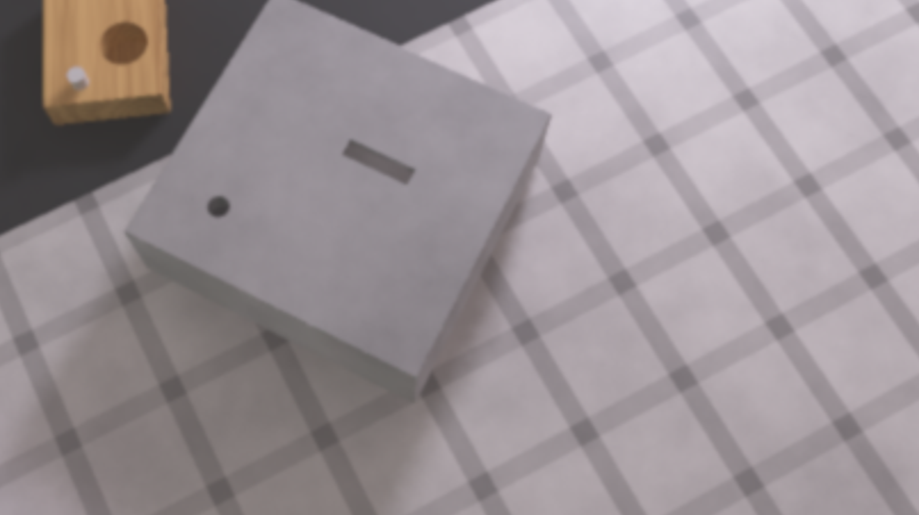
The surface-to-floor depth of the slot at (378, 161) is 0.5 centimetres.
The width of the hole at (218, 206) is 1.0 centimetres.
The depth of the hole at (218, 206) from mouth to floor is 1.3 centimetres.
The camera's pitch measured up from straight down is 19 deg.
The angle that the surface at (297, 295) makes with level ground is 0 deg.
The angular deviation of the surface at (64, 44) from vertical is 90 deg.
